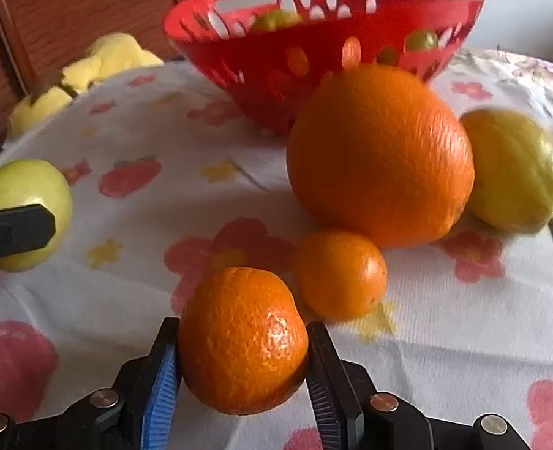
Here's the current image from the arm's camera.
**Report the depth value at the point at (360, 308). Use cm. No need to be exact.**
about 14 cm

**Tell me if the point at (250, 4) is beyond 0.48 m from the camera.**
nope

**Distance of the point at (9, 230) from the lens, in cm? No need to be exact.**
about 12 cm

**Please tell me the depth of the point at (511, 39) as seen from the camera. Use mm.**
about 1571 mm

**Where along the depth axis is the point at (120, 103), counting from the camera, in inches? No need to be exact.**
about 15 in

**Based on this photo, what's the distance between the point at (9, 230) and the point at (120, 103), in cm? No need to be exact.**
about 30 cm

